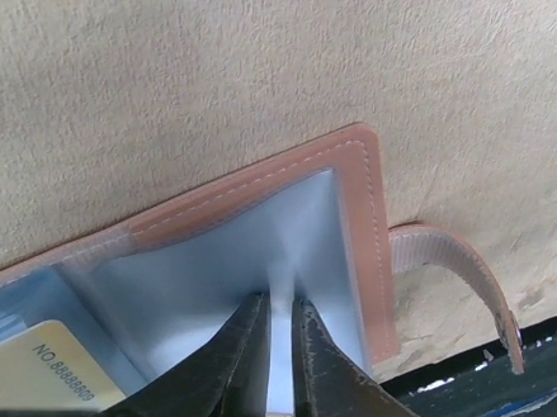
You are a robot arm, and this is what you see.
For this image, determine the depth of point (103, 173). 10.8 centimetres.
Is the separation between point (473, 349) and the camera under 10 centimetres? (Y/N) N.
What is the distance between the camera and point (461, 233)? 16.8 centimetres.
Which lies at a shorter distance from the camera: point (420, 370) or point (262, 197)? Point (262, 197).
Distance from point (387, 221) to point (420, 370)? 10.7 centimetres.
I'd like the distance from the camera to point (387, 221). 15.0 centimetres.
